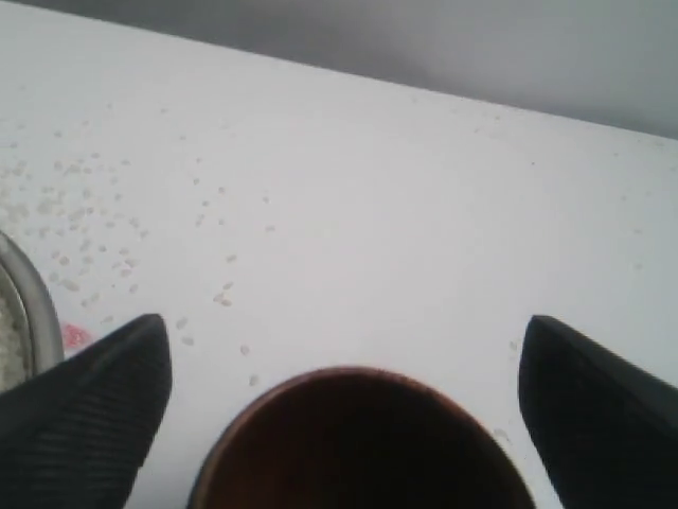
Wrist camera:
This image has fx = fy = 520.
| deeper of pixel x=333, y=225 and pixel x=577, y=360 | pixel x=333, y=225 |
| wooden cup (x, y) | x=359, y=446 |
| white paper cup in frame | false |
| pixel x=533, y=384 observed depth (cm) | 11 |
